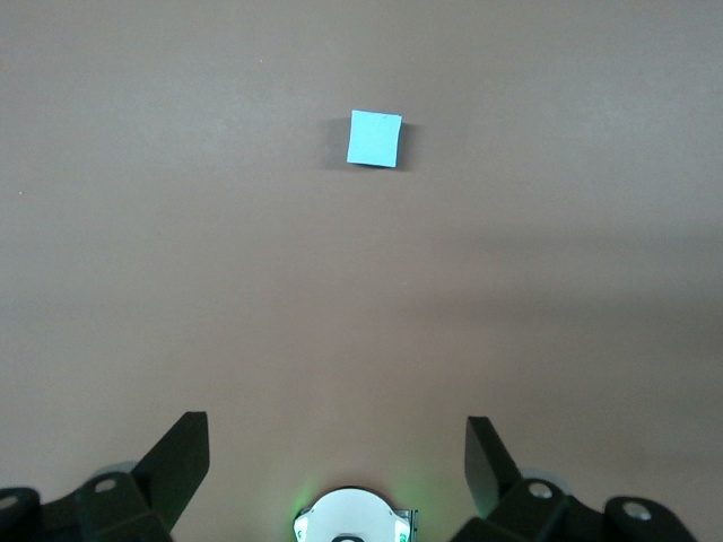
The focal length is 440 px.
### Tell me how wide the blue block is. Give it in centimetres. Tell me briefly.
5.8 cm wide.

